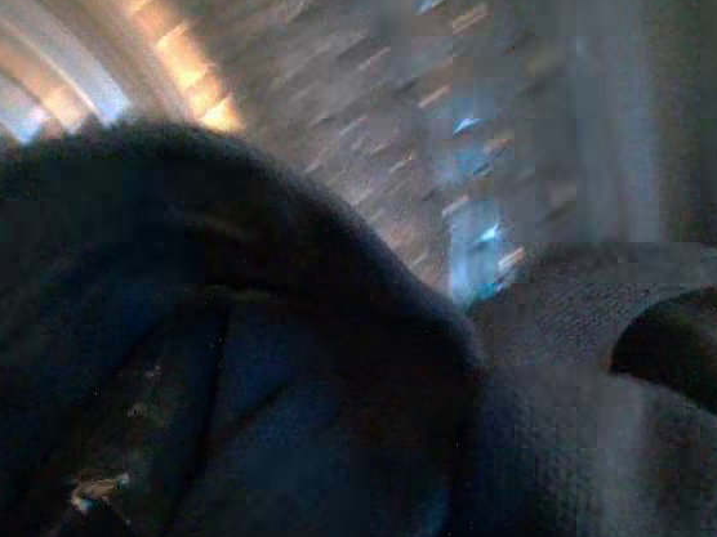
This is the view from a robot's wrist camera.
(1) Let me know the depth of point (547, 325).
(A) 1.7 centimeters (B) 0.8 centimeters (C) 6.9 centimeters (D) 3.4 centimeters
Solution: C
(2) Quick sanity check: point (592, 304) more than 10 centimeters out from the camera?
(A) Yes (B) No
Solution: B
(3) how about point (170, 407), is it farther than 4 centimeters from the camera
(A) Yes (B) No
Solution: A
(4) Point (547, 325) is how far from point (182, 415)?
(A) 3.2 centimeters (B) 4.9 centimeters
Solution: B
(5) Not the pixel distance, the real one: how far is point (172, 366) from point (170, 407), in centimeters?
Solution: 0.6 centimeters
